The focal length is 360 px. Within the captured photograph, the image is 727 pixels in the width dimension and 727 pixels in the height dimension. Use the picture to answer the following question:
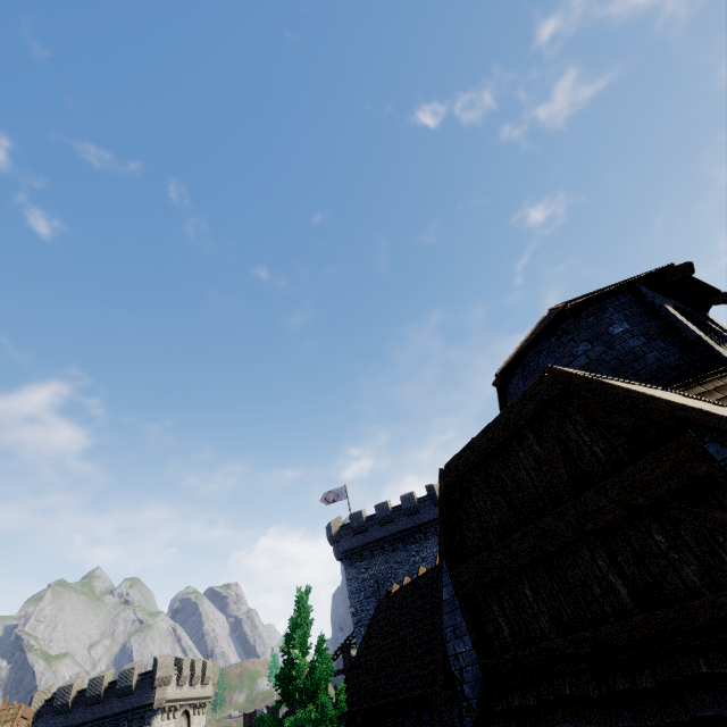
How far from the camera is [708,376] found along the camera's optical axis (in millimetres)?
6480

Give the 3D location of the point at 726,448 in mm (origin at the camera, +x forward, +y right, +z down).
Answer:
(3451, 3446, 803)

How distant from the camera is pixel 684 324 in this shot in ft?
24.5

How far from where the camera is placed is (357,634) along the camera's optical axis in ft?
94.5

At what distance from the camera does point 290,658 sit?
12.2 m

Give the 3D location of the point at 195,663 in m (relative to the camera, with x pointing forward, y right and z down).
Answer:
(34.91, -16.09, 28.85)

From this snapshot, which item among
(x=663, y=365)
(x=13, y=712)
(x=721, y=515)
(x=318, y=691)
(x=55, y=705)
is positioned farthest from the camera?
(x=55, y=705)

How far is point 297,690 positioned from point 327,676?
1.22 metres

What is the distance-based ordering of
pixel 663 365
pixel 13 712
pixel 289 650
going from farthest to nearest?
1. pixel 13 712
2. pixel 289 650
3. pixel 663 365

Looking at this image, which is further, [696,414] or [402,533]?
[402,533]

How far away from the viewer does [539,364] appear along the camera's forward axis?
920 cm

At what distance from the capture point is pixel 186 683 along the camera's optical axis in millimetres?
33656

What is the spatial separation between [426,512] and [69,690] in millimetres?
33163

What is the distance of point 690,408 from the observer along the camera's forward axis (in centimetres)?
373

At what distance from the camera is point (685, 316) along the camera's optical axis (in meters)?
9.23

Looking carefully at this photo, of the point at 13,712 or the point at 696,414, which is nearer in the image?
the point at 696,414

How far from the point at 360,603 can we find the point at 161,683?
59.1 ft

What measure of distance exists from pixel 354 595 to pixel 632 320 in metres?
31.0

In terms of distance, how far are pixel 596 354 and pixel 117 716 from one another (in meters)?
43.7

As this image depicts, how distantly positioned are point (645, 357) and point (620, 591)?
5219mm

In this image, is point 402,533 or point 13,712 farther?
point 402,533

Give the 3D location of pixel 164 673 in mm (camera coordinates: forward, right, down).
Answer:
(30750, -16864, 26186)

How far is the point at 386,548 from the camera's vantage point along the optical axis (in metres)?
31.8
